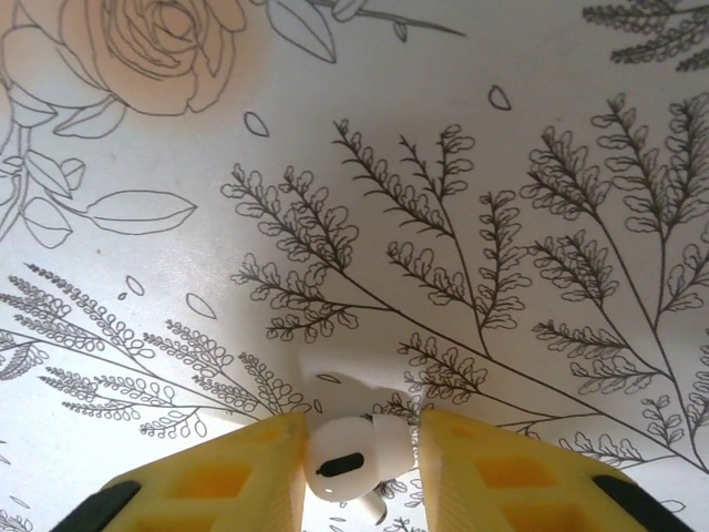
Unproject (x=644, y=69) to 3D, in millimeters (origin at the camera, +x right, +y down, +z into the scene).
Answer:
(41, -28, 61)

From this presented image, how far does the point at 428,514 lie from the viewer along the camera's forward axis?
8.6 cm

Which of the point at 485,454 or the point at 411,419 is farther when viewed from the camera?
the point at 411,419

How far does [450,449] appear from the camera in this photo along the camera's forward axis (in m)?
0.072

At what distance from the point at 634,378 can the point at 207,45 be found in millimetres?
96

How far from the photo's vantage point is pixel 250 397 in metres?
0.093

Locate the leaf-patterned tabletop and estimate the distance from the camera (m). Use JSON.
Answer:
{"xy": [443, 166], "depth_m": 0.069}

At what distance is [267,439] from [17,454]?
77 millimetres

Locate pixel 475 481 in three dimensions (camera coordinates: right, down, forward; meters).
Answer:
(0.017, 0.031, 0.063)

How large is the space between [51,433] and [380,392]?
0.081m

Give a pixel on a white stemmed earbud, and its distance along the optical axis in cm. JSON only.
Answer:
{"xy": [339, 464], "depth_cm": 8.2}

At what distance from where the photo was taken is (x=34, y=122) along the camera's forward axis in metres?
0.072

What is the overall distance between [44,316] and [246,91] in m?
0.064

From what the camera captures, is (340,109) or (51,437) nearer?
(340,109)

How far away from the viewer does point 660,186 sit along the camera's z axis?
68mm

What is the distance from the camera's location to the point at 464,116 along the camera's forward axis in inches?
2.59

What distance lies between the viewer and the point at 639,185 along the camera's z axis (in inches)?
2.67

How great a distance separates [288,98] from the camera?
6.7 cm

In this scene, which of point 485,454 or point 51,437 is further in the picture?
point 51,437
